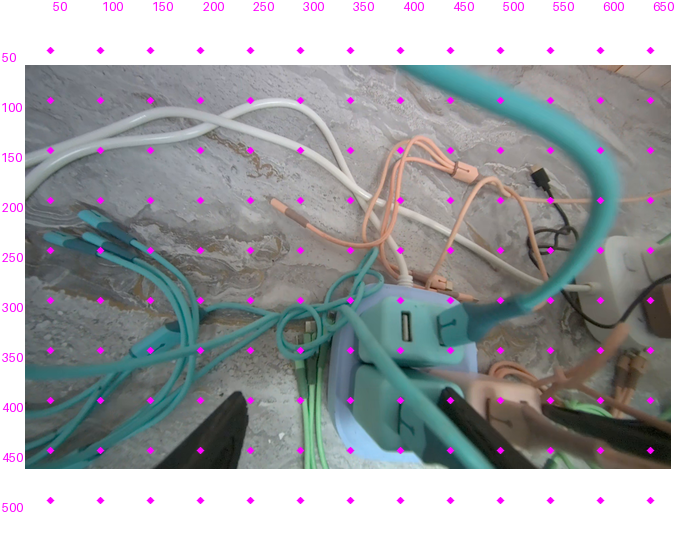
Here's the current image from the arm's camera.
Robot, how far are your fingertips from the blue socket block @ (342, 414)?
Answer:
About 3.5 cm.
